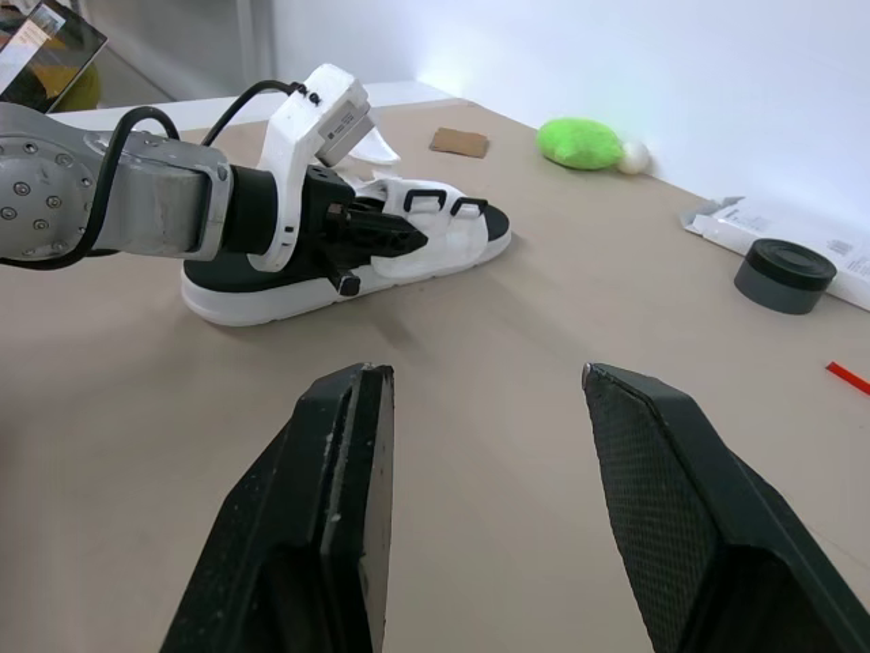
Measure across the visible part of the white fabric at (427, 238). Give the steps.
Actual size ≈ 7.2 cm
Edge pixels: (416, 181), (434, 273)
Apparent size = √((434 − 416)² + (273 − 181)²) = 94 px
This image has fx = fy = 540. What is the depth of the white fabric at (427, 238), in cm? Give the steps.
Depth = focal length × actual size / apparent size = 540 × 7.2 / 94 = 41.4 cm
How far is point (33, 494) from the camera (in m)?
0.234
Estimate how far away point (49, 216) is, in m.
0.238
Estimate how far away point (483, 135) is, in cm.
73.1
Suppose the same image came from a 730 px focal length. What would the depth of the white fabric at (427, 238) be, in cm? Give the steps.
Depth = focal length × actual size / apparent size = 730 × 7.2 / 94 = 55.9 cm
